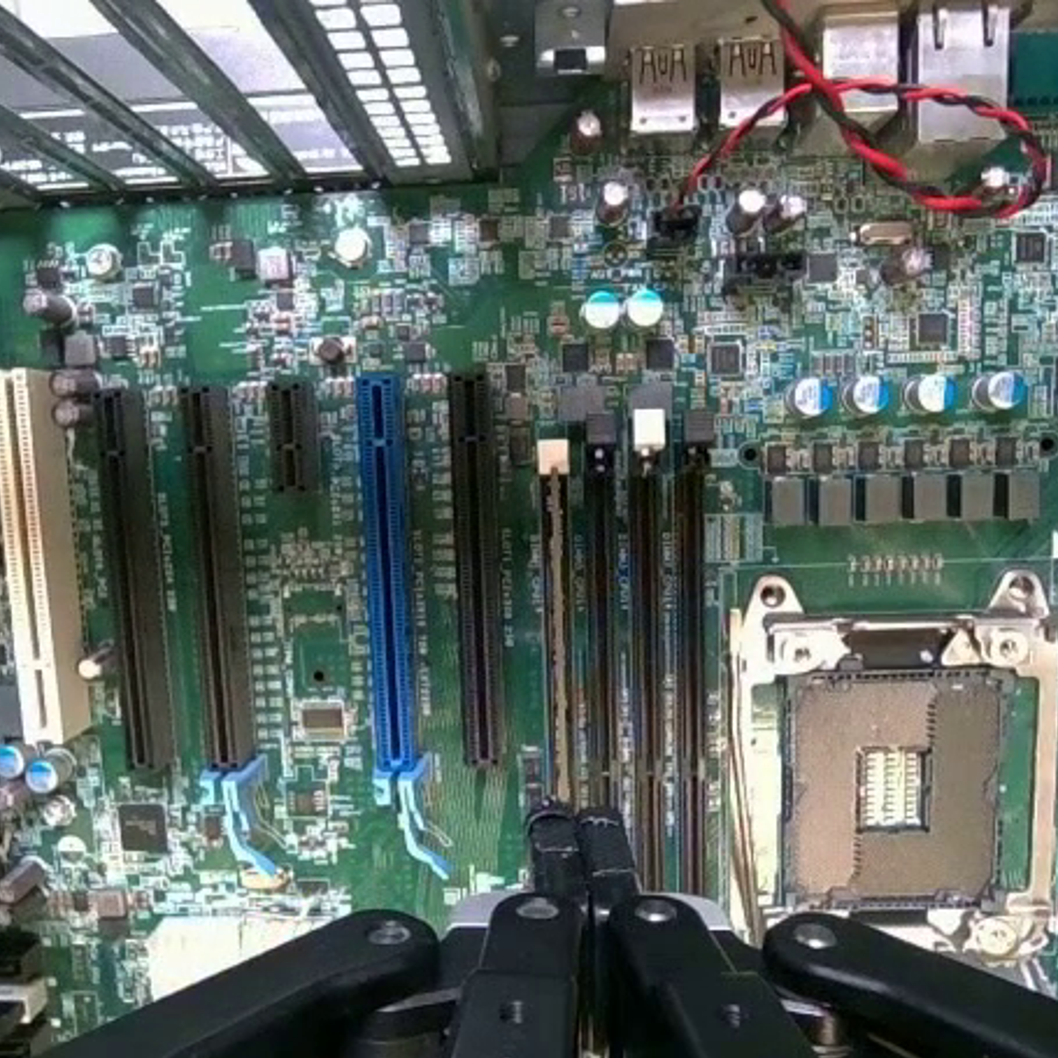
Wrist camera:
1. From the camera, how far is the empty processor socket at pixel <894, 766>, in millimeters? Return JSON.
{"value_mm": 213}
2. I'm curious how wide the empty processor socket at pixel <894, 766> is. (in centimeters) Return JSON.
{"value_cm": 4.7}
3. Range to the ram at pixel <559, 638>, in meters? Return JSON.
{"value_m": 0.213}
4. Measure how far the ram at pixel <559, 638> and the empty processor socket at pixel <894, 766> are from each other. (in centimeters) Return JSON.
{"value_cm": 8.4}
